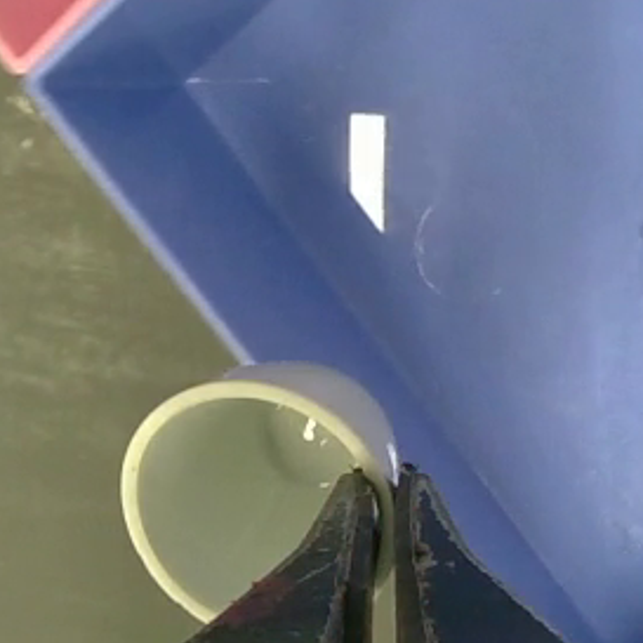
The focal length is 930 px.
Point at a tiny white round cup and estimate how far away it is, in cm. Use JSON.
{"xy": [231, 472], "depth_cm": 16.5}
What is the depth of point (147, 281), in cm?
28.2
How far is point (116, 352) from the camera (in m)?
0.292
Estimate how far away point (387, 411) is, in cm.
25.5
